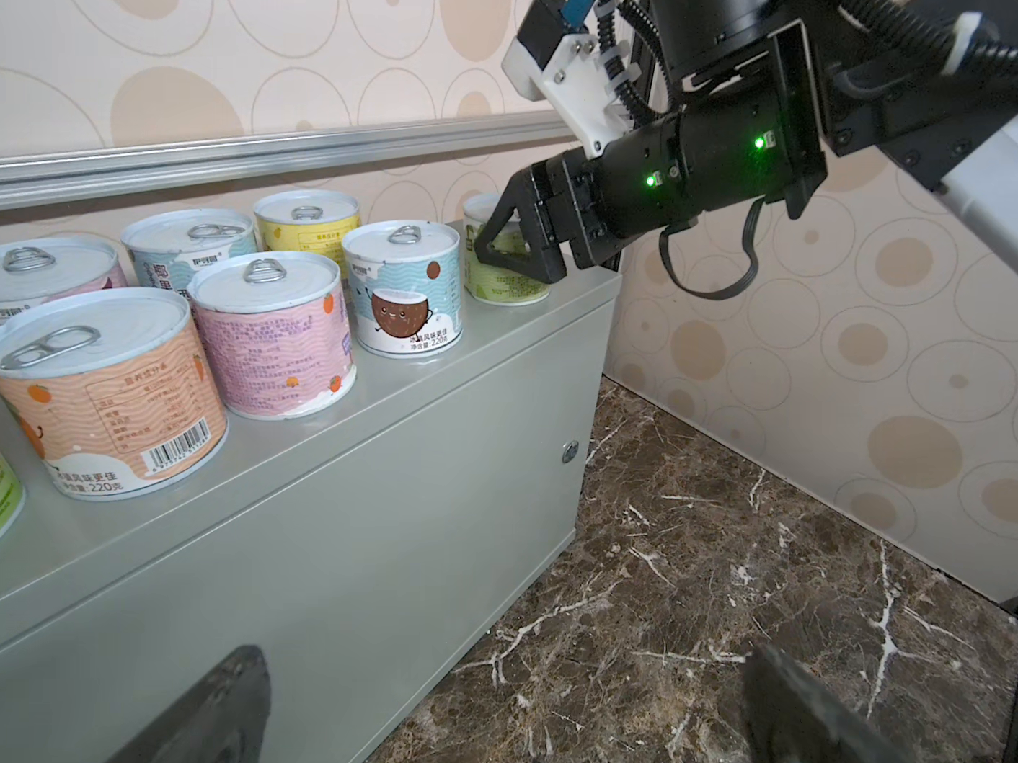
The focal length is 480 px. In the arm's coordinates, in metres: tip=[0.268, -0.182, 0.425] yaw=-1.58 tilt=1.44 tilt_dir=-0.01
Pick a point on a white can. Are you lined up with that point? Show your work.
White can: pixel (1, 280)
Spot straight below the gripper: below the picture
Offset right in the picture ≈ -0.252 m
Offset up in the picture ≈ 0.184 m
Picture right, in the arm's axes = (cos(yaw), sin(yaw)) = (cos(-1.58), sin(-1.58)) = (-0.009, -1.000)
Picture up, in the arm's axes = (-sin(yaw), cos(yaw)) = (1.000, -0.009)
Move = offset right × picture right + offset up × picture up = -0.252 × (-0.009, -1.000) + 0.184 × (1.000, -0.009) = (0.186, 0.250) m
New position = tip + move = (0.268, -0.182) + (0.186, 0.250) = (0.454, 0.068) m
Length of the move = √(0.186² + 0.250²) = 0.312 m
Lined up (within 0.02 m)? 0.312 ≥ 0.02, so no
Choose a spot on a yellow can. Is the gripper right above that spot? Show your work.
Yellow can: pixel (304, 217)
Spot straight below the gripper: below the picture
Offset right in the picture ≈ -0.140 m
Offset up in the picture ≈ 0.298 m
Picture right, in the arm's axes = (cos(yaw), sin(yaw)) = (cos(-1.58), sin(-1.58)) = (-0.009, -1.000)
Picture up, in the arm's axes = (-sin(yaw), cos(yaw)) = (1.000, -0.009)
Move = offset right × picture right + offset up × picture up = -0.140 × (-0.009, -1.000) + 0.298 × (1.000, -0.009) = (0.299, 0.137) m
New position = tip + move = (0.268, -0.182) + (0.299, 0.137) = (0.567, -0.045) m
Length of the move = √(0.299² + 0.137²) = 0.329 m
Lined up (within 0.02 m)? 0.329 ≥ 0.02, so no
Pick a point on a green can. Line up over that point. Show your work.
Green can: pixel (496, 286)
Spot straight below the gripper: below the picture
Offset right in the picture ≈ -0.004 m
Offset up in the picture ≈ 0.308 m
Picture right, in the arm's axes = (cos(yaw), sin(yaw)) = (cos(-1.58), sin(-1.58)) = (-0.009, -1.000)
Picture up, in the arm's axes = (-sin(yaw), cos(yaw)) = (1.000, -0.009)
Move = offset right × picture right + offset up × picture up = -0.004 × (-0.009, -1.000) + 0.308 × (1.000, -0.009) = (0.308, 0.001) m
New position = tip + move = (0.268, -0.182) + (0.308, 0.001) = (0.576, -0.181) m
Length of the move = √(0.308² + 0.001²) = 0.308 m
Lined up before moving (within 0.02 m)? 0.308 ≥ 0.02, so no
